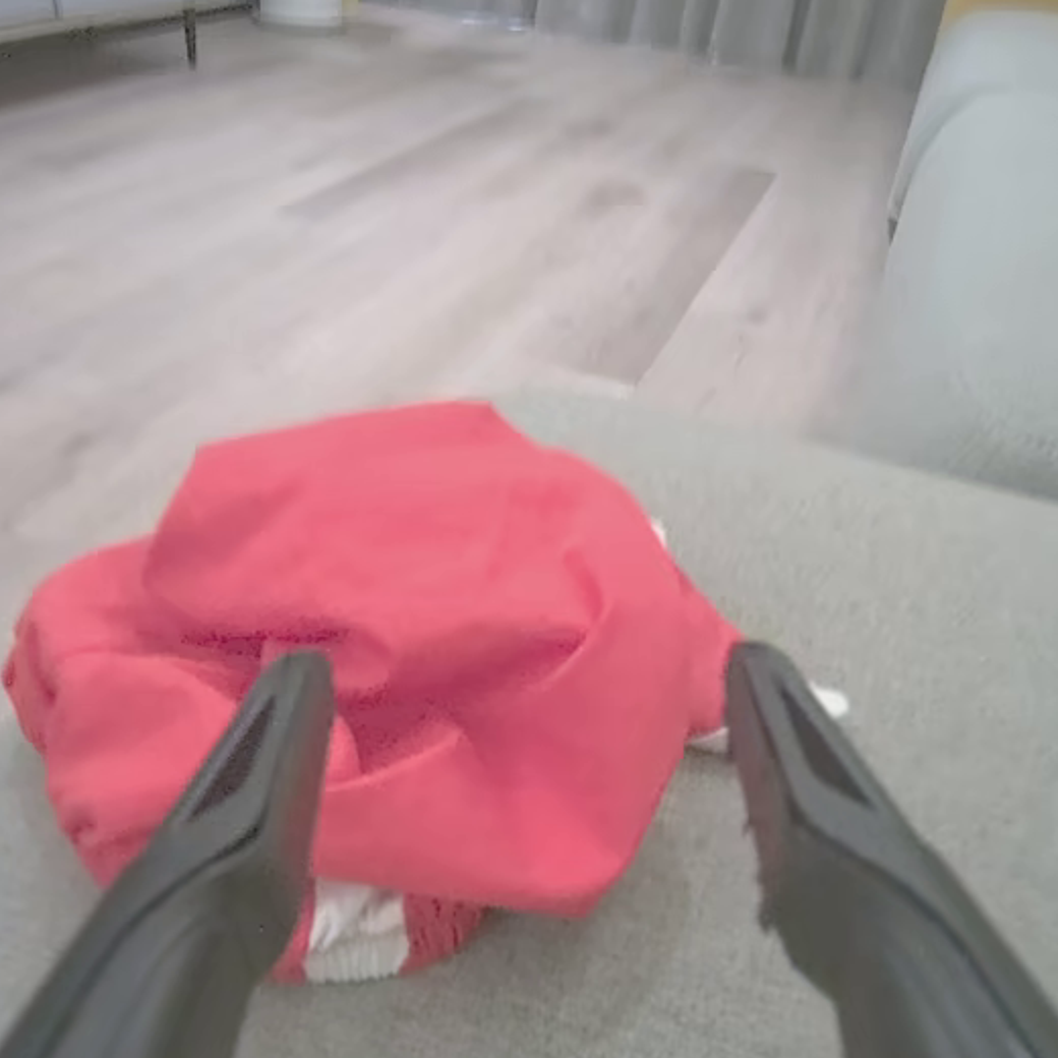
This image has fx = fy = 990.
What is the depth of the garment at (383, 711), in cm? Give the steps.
Physical size ≈ 12.4 cm
Edges: (187, 473), (550, 913)
Apparent size = √((550 − 187)² + (913 − 473)²) = 570 px
Depth = focal length × physical size ÷ apparent size = 990 × 12.4 ÷ 570 = 21.5 cm
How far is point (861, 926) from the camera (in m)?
0.074
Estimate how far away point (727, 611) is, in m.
0.307
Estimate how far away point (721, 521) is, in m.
0.354
